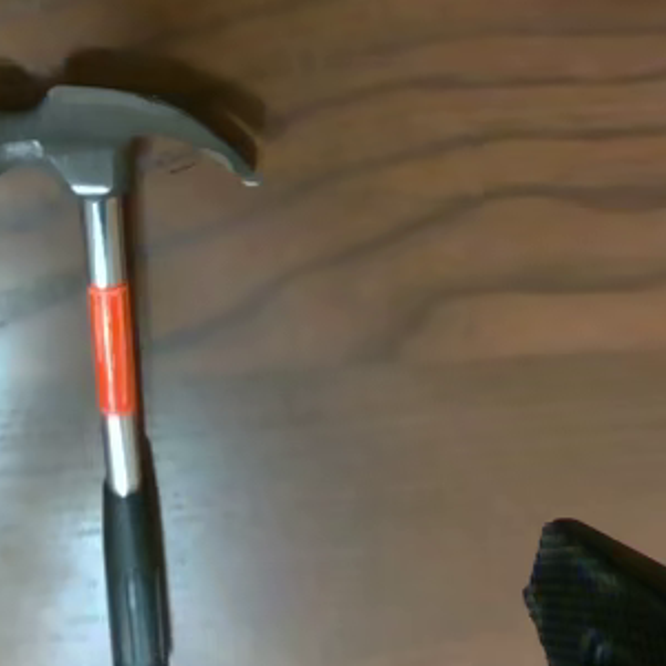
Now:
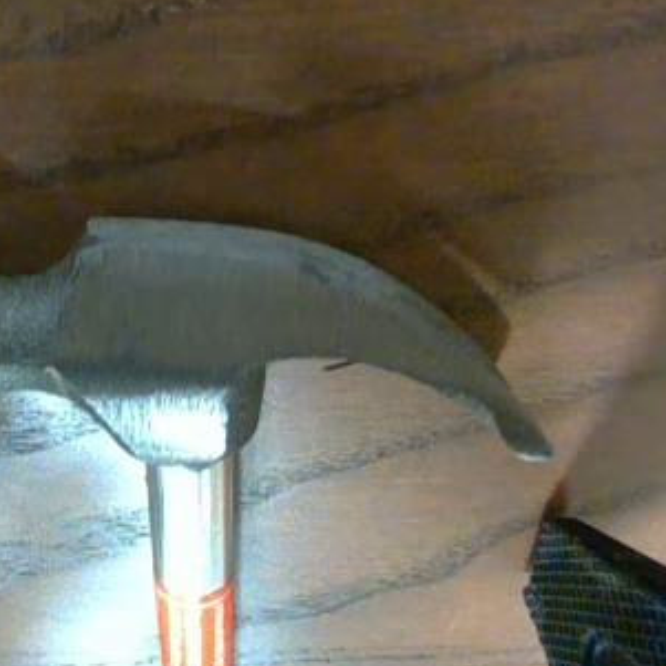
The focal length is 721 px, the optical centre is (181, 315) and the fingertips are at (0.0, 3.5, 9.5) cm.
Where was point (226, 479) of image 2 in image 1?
[117, 215]
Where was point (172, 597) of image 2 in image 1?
[95, 290]
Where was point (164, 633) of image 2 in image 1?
[92, 320]
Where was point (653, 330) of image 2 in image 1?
[329, 149]
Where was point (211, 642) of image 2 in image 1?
[115, 321]
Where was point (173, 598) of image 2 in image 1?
[96, 290]
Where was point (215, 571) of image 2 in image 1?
[118, 273]
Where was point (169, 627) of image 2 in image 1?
[94, 313]
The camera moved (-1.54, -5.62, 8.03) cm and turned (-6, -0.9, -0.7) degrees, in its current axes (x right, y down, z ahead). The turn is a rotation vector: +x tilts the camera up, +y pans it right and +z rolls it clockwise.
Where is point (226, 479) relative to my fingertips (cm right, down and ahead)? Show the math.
In image 1: (117, 215)
Lens distortion: small
With the camera's turn undone = (117, 215) rotated by (6, 0.9, 0.7) degrees = (129, 136)
Parallax in y = 136 − 479 = -343 px
Pixels from centre = 136 − 315 = -179 px
Depth = (focal length × move down − pixels from centre × move ahead) ÷ parallax = (721 × (-5.62) − (-179) × 8.03) ÷ (-343) = (-4052.02 − (-1437.37)) ÷ (-343) = -2614.65 ÷ (-343) = 7.6 cm
Right of the camera = (x − centre x) × depth ÷ focal length = (226 − 181) × 7.6 ÷ 721 = 0.5 cm
Down from the camera = (y − centre y) × depth ÷ focal length = (479 − 315) × 7.6 ÷ 721 = 1.7 cm
Offset = (right, down, depth) − fingertips = (0.5, 1.7, 7.6) − (0.0, 3.5, 9.5) = (0.5, -1.8, -1.9) cm
Would the fingertips close on that exact spot? no
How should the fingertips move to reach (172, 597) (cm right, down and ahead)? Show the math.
In image 1: (95, 290)
Lens distortion: small
With the camera's turn undone = (95, 290) rotated by (6, 0.9, 0.7) degrees = (107, 213)
Parallax in y = 213 − 597 = -384 px
Pixels from centre = 213 − 315 = -102 px
Depth = (focal length × move down − pixels from centre × move ahead) ÷ parallax = (721 × (-5.62) − (-102) × 8.03) ÷ (-384) = (-4052.02 − (-819.06)) ÷ (-384) = -3232.96 ÷ (-384) = 8.4 cm
Right of the camera = (x − centre x) × depth ÷ focal length = (172 − 181) × 8.4 ÷ 721 = -0.1 cm
Down from the camera = (y − centre y) × depth ÷ focal length = (597 − 315) × 8.4 ÷ 721 = 3.3 cm
Offset = (right, down, depth) − fingertips = (-0.1, 3.3, 8.4) − (0.0, 3.5, 9.5) = (-0.1, -0.2, -1.1) cm
Would the fingertips close on that exact spot? yes
